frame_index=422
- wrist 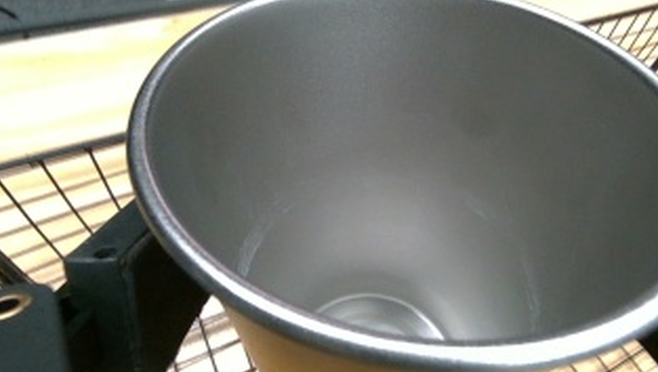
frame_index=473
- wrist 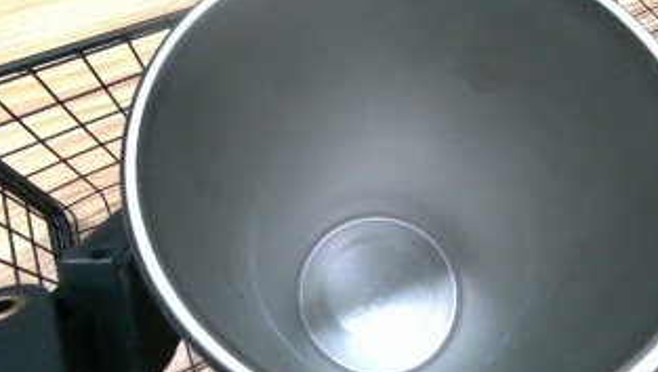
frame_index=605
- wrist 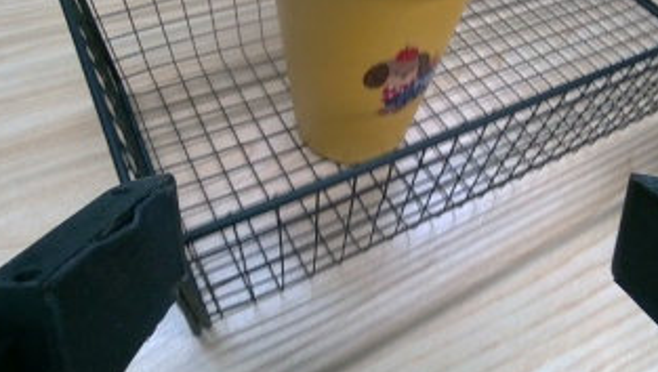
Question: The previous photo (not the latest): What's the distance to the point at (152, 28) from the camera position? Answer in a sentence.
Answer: From where the picture was taken, the point at (152, 28) is about 5 in away.

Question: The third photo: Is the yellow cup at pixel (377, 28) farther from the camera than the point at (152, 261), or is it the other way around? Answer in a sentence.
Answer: Ranking the yellow cup at pixel (377, 28) and the point at (152, 261) by depth, the farther comes out as the yellow cup at pixel (377, 28).

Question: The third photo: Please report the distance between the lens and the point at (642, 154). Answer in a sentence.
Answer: The picture puts the point at (642, 154) at a depth of 10 in.

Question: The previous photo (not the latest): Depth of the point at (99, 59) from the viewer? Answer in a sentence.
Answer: The range from the camera to the point at (99, 59) is 9 in.

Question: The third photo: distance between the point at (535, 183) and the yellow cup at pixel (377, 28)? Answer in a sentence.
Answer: The yellow cup at pixel (377, 28) lies at a distance from the point at (535, 183) of about 5 in.

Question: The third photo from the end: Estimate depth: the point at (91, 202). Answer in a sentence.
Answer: From the look of it, the point at (91, 202) is 9 in from the camera.

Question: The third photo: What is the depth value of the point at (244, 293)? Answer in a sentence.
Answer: The point at (244, 293) appears at a camera distance of 8 in.

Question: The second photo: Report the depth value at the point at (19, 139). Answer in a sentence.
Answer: The camera is separated from the point at (19, 139) by 8 in.

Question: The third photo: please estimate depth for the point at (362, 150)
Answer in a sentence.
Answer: Relative to the camera, the point at (362, 150) sits at a depth of 8 in.

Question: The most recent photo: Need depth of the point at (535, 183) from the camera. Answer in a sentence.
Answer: Measured from the camera, the point at (535, 183) is 9 in away.

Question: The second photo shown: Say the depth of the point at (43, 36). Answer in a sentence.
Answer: Measured from the camera, the point at (43, 36) is 9 in away.

